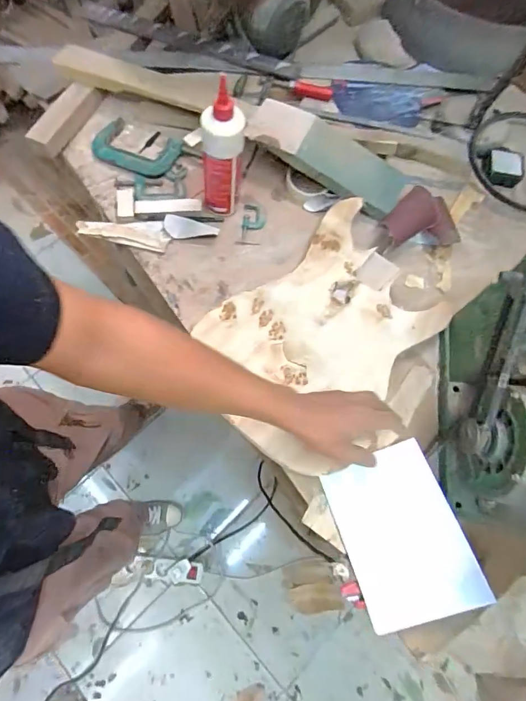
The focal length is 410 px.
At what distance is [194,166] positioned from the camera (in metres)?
0.771

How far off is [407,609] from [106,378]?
46.3 cm

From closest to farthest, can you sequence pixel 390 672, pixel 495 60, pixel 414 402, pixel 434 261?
1. pixel 414 402
2. pixel 434 261
3. pixel 495 60
4. pixel 390 672

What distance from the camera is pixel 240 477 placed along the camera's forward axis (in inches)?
48.48

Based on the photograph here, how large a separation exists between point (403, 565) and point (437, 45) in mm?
1023

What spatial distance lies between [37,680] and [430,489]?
1.173 m

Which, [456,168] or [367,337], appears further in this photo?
[456,168]

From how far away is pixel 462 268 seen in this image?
751 millimetres

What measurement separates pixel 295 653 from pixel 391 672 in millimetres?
249

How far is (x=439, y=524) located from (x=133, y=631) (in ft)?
3.140

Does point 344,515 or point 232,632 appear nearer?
point 344,515

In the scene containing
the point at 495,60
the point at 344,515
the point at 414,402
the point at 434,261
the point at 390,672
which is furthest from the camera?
the point at 390,672

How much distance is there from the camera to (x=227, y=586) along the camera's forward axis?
3.732ft

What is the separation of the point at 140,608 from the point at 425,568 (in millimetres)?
909

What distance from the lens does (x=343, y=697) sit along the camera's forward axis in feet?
3.501

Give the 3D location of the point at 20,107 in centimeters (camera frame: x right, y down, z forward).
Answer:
(-90.9, -90.5, 145.0)

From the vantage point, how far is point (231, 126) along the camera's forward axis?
589 mm

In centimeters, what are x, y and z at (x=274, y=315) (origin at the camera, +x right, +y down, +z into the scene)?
(1.5, -5.3, 62.8)

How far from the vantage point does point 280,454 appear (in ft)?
1.859

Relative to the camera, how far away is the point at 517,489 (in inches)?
18.76

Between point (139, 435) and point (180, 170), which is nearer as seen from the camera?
point (180, 170)

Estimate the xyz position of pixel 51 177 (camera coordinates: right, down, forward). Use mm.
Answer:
(-826, -674, 1519)

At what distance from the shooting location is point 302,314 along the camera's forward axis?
636mm
